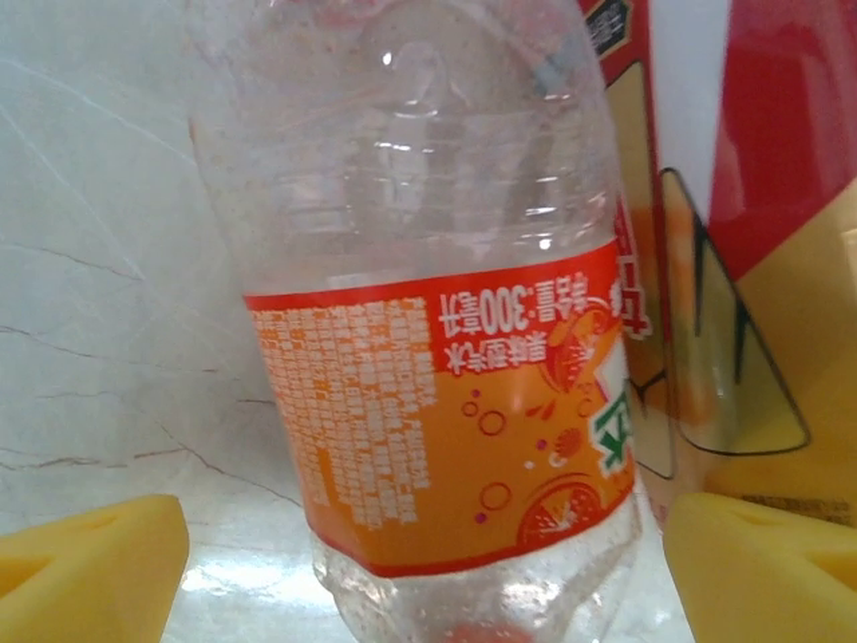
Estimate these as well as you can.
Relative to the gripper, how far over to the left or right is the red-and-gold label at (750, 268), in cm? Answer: right: 4.4 centimeters
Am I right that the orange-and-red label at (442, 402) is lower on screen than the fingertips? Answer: no
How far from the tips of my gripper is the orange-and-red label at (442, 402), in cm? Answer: 3.7 centimeters
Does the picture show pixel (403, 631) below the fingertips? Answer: yes
